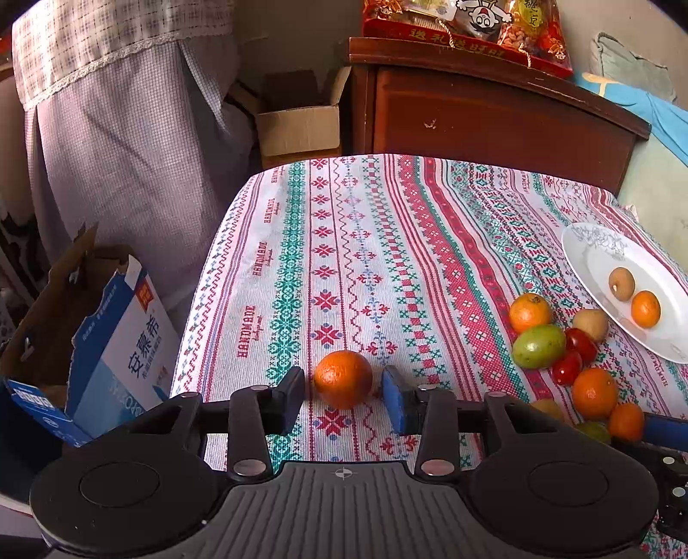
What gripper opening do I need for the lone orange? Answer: 3.0 centimeters.
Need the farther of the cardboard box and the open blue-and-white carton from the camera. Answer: The cardboard box.
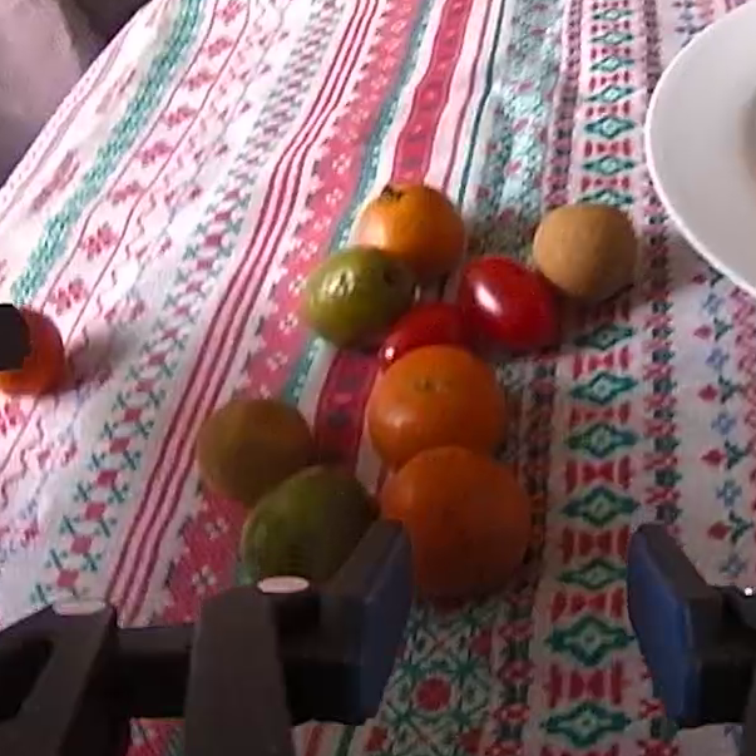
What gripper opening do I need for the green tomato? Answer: 3.2 centimeters.
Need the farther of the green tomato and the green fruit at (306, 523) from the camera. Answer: The green tomato.
